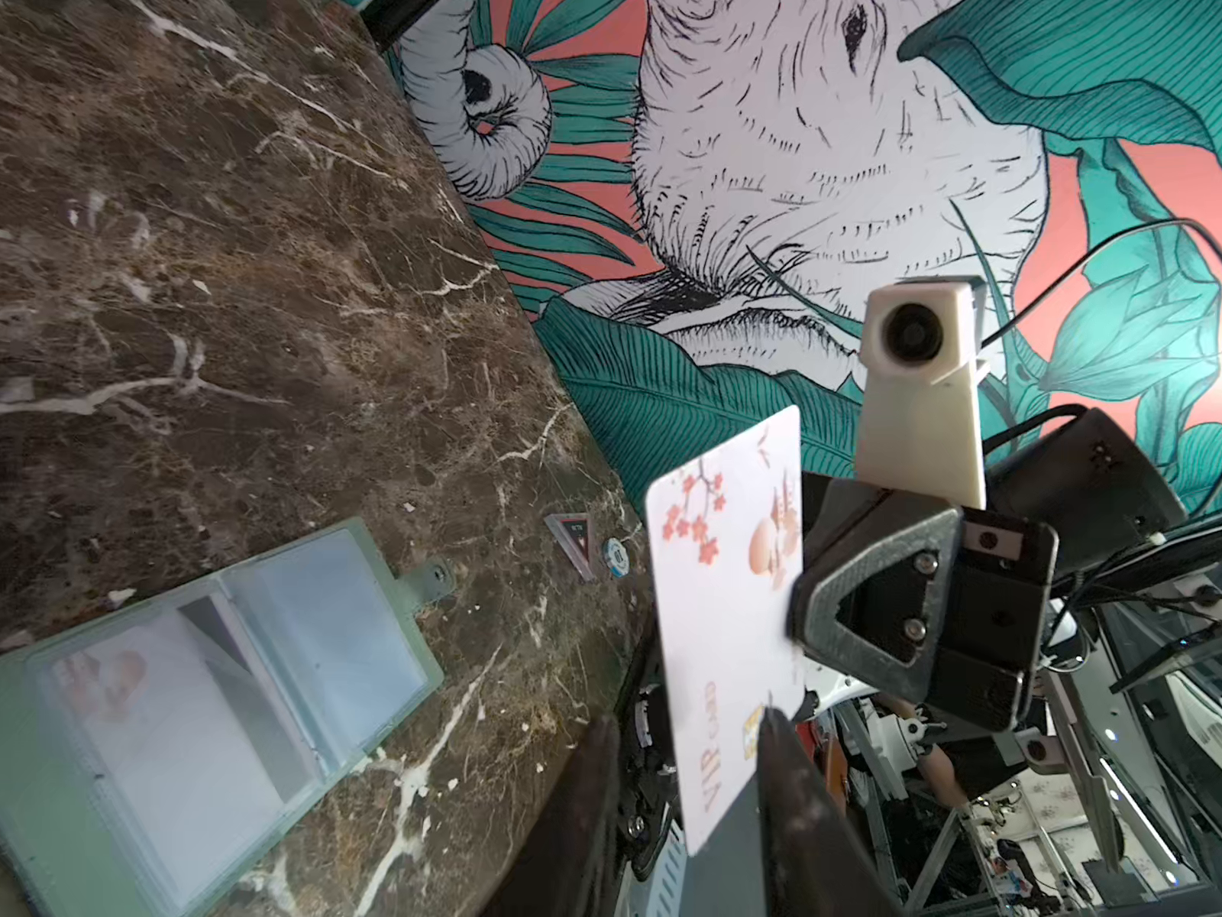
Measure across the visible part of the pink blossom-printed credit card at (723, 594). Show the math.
True size ≈ 7.9 cm
Opposite edges: (722, 443), (726, 809)
Size in pixels = √((726 − 722)² + (809 − 443)²) = 366 px
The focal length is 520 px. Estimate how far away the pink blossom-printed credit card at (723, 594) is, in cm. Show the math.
Distance = focal length × true size ÷ size in pixels = 520 × 7.9 ÷ 366 = 11.2 cm
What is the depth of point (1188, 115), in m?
0.54
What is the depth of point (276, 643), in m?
0.23
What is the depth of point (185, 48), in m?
0.34
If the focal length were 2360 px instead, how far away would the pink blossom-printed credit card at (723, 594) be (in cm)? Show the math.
Distance = focal length × true size ÷ size in pixels = 2360 × 7.9 ÷ 366 = 50.9 cm
